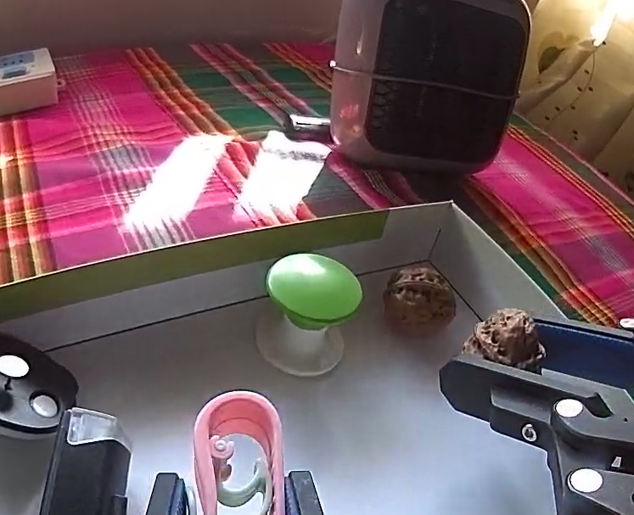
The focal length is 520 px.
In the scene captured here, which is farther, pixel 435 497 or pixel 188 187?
pixel 188 187

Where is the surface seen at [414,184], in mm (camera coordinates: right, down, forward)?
(61, -46, 319)

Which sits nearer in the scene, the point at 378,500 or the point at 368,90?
the point at 378,500

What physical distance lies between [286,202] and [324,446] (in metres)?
0.144

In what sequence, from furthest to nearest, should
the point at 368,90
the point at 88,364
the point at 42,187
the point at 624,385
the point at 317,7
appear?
the point at 317,7
the point at 368,90
the point at 42,187
the point at 88,364
the point at 624,385

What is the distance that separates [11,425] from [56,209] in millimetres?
140

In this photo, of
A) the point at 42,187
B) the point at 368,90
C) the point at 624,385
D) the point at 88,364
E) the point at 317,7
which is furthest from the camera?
the point at 317,7

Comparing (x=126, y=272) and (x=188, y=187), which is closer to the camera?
(x=126, y=272)

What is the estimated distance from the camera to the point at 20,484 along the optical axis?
0.128m

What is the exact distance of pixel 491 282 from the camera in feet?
0.728

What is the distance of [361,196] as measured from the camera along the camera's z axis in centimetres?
29.7

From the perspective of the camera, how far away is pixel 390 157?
312 mm

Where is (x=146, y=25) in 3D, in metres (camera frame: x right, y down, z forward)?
(-0.158, -0.239, 0.470)

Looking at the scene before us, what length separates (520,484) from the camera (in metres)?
0.168

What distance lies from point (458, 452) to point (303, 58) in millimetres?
416

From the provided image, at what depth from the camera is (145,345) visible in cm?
18.1

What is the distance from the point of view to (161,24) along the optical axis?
1.562 feet

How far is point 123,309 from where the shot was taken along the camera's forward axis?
176 millimetres

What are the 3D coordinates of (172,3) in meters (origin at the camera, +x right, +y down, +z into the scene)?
(-0.131, -0.260, 0.468)

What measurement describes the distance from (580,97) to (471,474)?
0.690 metres

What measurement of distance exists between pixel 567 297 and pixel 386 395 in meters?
0.144

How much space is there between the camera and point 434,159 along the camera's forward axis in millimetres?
318

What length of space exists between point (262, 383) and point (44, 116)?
0.261 meters
